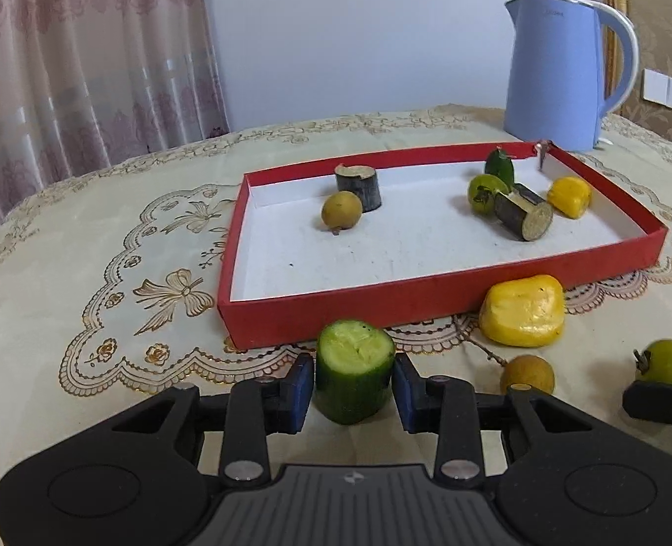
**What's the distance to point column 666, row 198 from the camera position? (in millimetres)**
About 303 millimetres.

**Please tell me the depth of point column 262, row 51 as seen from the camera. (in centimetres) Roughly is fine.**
About 107 centimetres.

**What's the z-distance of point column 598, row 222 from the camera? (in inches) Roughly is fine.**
About 10 inches.

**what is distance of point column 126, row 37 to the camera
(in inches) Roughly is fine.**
About 30 inches.

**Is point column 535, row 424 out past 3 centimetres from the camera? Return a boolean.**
True

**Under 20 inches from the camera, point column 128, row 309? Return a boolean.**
True

